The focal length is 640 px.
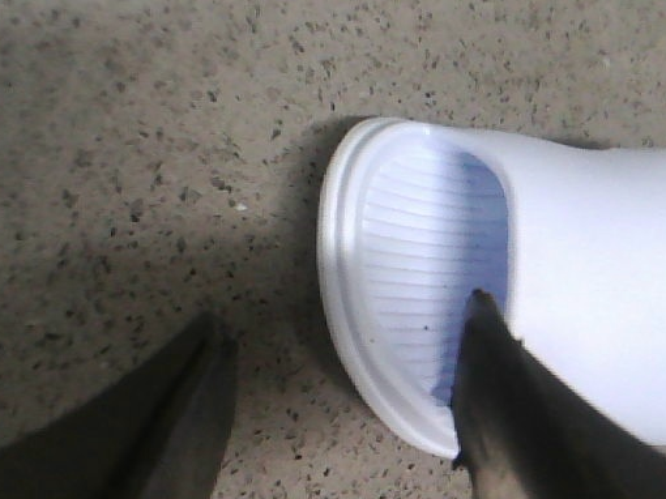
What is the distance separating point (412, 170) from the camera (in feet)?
0.583

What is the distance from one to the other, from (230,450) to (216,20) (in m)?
0.118

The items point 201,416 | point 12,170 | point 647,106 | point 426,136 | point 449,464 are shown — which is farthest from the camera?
point 647,106

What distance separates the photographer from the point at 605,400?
17.9cm

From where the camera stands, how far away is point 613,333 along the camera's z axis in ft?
0.576

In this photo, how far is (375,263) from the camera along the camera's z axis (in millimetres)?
170

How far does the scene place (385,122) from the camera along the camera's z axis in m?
0.181

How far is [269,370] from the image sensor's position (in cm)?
18.0

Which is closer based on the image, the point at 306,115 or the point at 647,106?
the point at 306,115

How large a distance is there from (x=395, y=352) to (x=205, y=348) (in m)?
0.075

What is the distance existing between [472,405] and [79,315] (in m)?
0.099

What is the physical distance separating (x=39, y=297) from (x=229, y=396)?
6.4 centimetres

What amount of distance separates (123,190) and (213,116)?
0.032 metres

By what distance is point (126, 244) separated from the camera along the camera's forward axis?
166 mm

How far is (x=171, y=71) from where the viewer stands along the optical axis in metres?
0.175

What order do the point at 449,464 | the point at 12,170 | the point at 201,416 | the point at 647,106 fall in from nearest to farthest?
the point at 201,416 < the point at 12,170 < the point at 449,464 < the point at 647,106

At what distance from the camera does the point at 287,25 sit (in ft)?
0.629

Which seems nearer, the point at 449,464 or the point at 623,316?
the point at 623,316

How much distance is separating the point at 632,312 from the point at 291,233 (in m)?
0.098

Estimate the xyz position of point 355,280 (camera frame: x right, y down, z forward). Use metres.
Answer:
(0.006, 0.008, 0.165)

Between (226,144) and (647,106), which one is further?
(647,106)

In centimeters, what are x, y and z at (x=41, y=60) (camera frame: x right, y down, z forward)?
(-7.2, -4.7, 16.1)

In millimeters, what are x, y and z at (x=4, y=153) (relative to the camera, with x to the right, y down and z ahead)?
(-78, -23, 156)
